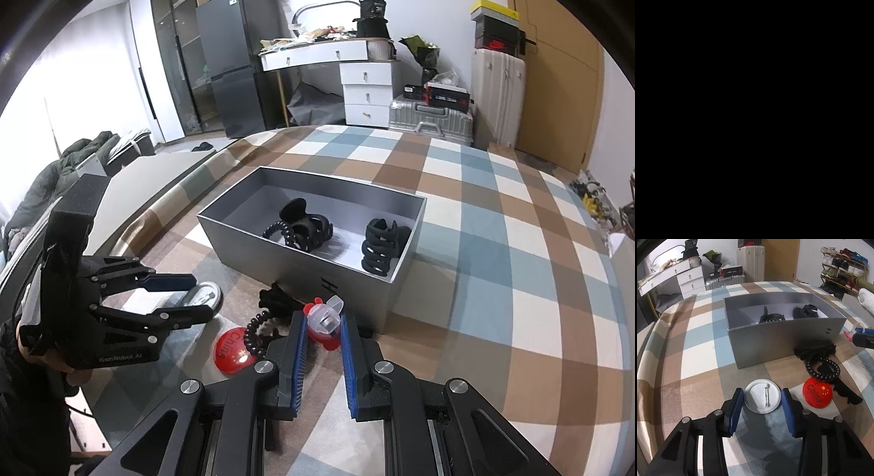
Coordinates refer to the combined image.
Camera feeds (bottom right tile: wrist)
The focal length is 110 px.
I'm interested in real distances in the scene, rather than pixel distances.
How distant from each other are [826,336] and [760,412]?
0.475ft

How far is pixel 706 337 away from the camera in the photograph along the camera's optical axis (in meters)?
0.19

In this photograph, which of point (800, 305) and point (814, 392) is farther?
point (800, 305)

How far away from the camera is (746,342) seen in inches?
4.54

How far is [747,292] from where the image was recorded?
33.7 centimetres

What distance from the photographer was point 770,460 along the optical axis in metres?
0.08

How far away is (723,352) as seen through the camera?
0.17 m

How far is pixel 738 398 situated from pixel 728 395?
0.112ft

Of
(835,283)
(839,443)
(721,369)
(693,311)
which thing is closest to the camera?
(839,443)

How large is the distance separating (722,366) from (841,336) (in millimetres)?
251

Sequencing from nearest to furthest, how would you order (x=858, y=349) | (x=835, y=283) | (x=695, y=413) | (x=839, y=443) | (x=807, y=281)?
1. (x=839, y=443)
2. (x=695, y=413)
3. (x=858, y=349)
4. (x=835, y=283)
5. (x=807, y=281)

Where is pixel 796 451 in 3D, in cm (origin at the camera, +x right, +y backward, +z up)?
(4.2, -8.1, -9.9)

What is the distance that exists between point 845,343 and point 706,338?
0.934ft

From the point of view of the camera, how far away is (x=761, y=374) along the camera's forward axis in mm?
143

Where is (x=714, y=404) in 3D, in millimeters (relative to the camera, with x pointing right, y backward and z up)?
(-49, -118, -55)

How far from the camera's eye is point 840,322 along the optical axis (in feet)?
0.44

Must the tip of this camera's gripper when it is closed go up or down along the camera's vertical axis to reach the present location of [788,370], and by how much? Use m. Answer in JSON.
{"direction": "up", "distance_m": 0.025}

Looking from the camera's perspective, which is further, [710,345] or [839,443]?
[710,345]

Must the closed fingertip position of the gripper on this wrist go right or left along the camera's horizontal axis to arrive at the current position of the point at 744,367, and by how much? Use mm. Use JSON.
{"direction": "left", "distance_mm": 21}

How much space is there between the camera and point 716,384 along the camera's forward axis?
5.31 inches

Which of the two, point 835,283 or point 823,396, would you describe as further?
point 835,283

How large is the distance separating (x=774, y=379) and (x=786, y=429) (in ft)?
0.21

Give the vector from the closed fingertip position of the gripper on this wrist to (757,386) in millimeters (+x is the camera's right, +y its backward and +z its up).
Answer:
(-5, -1, 8)

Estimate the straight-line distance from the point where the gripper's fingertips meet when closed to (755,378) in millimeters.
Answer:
21

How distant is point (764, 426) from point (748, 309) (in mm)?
178

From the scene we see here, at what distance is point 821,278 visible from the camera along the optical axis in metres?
1.28

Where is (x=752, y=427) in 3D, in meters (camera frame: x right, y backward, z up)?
(-0.005, -0.103, -0.074)
